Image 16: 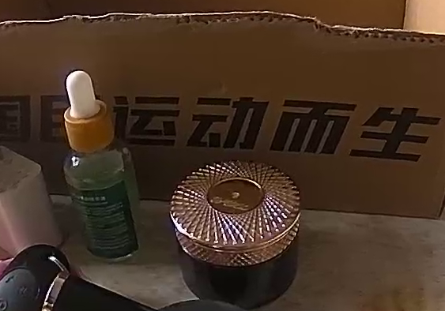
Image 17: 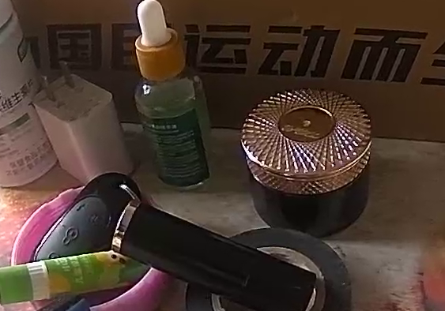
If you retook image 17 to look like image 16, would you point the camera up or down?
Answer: up
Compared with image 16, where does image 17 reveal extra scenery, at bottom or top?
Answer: bottom
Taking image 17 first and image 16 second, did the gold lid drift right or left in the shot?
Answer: left
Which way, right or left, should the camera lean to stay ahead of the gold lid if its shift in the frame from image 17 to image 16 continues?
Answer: left
